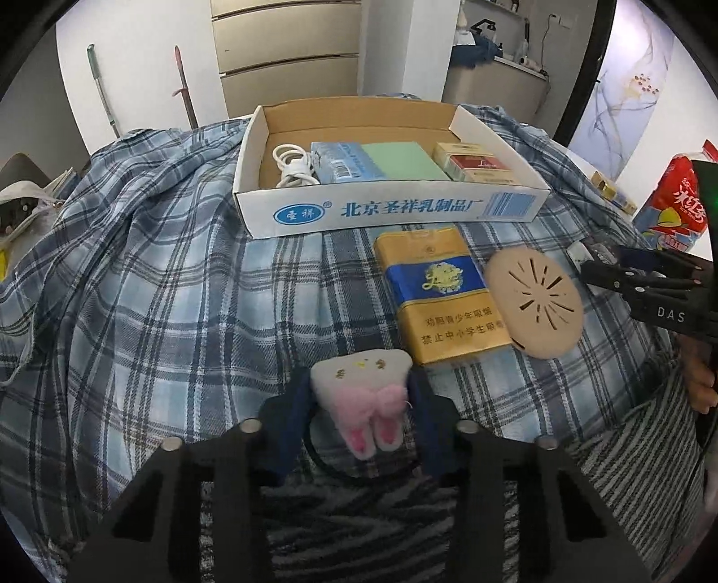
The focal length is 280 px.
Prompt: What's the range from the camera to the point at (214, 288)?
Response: 14.4 centimetres

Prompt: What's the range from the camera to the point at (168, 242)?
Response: 17.8 centimetres

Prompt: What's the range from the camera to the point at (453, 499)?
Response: 8.7 centimetres

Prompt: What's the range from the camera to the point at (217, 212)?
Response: 17.2 centimetres

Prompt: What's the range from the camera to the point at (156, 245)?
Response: 17.4 centimetres

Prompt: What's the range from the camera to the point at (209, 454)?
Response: 6.2 centimetres

